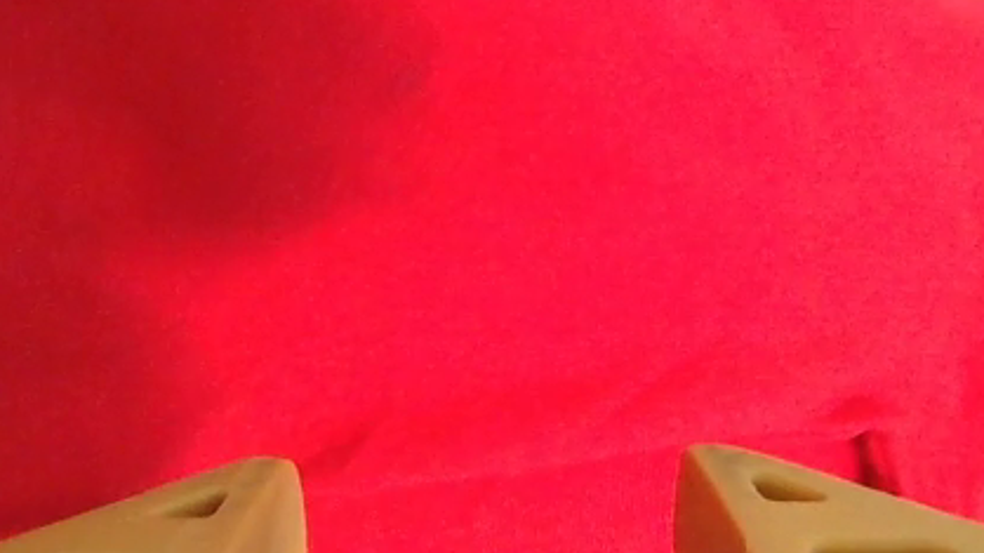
So how far away from us is the red cloth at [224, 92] in this picture?
The camera is 105mm from the red cloth.

Which direction, left or right, aligns the end effector with the red cloth?
Left, judging by the image.

To point my fingers straight at the red cloth, up or down in my image?
Nudge it up.

